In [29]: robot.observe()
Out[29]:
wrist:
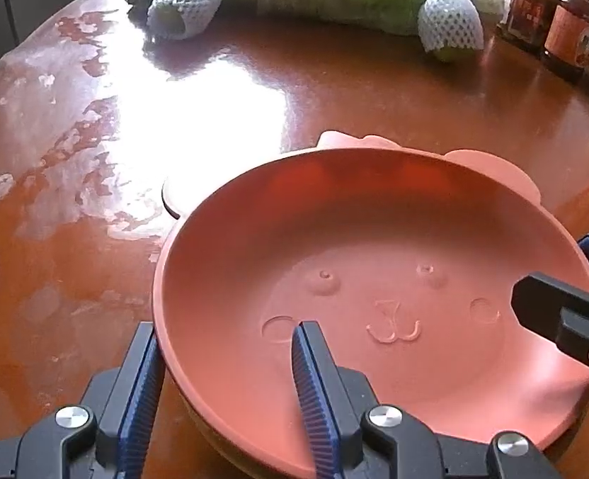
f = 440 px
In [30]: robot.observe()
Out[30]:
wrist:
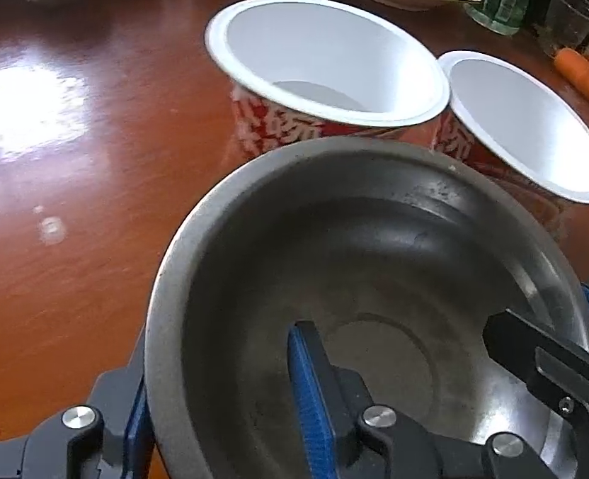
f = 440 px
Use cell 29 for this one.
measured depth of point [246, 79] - 31.2 cm
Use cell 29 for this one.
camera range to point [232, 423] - 10.5 cm
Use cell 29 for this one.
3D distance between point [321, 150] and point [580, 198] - 22.4 cm
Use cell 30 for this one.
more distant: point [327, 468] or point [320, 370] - point [320, 370]
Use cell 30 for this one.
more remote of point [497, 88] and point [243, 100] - point [497, 88]
